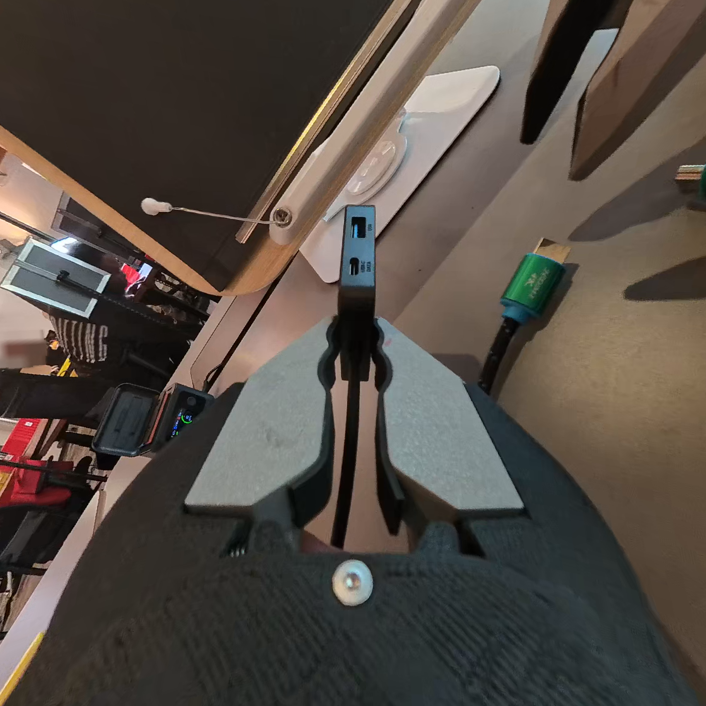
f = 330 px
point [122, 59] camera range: 201 mm
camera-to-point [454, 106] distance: 289 mm
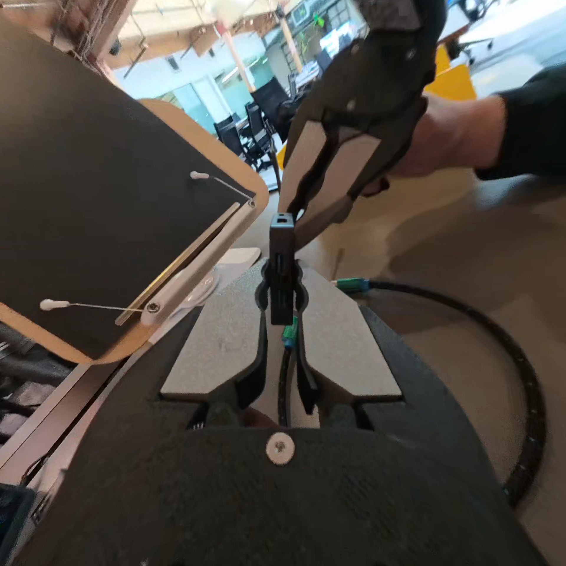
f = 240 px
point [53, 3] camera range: 3565 mm
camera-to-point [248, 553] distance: 38 mm
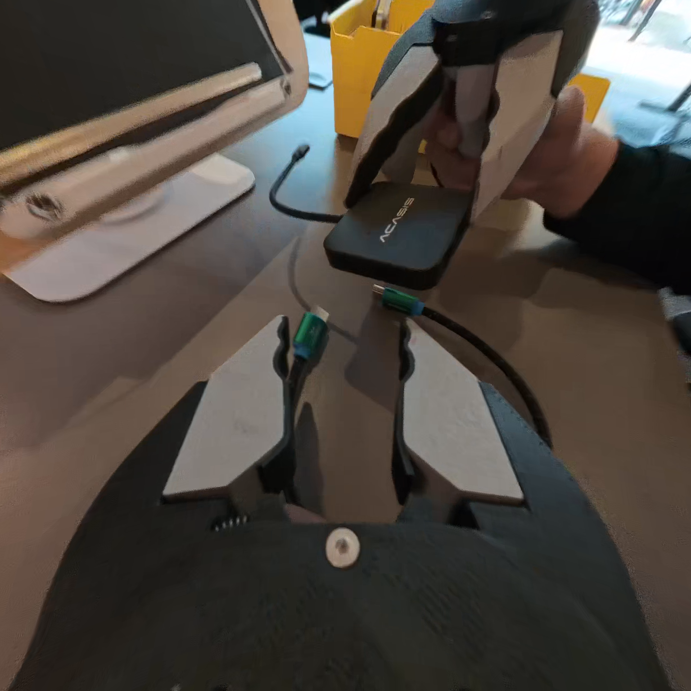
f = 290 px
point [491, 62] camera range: 164 mm
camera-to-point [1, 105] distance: 129 mm
